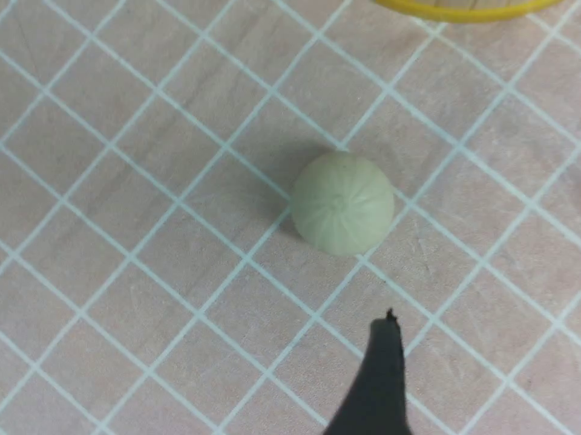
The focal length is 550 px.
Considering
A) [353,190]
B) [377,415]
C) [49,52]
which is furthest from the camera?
[49,52]

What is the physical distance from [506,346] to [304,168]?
142 mm

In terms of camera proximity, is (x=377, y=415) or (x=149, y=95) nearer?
(x=377, y=415)

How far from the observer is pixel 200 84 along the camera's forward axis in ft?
1.026

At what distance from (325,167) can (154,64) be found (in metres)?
0.120

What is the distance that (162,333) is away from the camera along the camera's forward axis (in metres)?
0.307

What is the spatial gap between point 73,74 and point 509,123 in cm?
24.4

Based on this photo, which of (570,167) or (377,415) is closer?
(377,415)

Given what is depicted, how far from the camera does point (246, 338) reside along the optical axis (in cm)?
30.1

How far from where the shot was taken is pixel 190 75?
1.029 feet

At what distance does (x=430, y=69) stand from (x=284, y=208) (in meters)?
0.111

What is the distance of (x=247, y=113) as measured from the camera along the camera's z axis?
1.012 ft

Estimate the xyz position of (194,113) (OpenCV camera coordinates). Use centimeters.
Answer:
(-5.3, -5.8, 31.2)

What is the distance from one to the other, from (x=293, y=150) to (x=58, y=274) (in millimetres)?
147

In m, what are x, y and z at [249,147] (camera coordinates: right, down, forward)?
(-0.023, -0.039, 0.307)

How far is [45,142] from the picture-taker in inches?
12.61

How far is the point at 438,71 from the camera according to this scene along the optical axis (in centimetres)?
30.0

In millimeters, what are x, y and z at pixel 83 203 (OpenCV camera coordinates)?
(-114, -8, 316)

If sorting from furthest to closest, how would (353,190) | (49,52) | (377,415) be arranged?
1. (49,52)
2. (353,190)
3. (377,415)

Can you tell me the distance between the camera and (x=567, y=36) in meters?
0.294

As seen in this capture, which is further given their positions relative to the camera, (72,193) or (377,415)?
(72,193)

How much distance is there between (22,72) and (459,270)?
0.881 feet

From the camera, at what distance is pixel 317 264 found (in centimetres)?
29.8
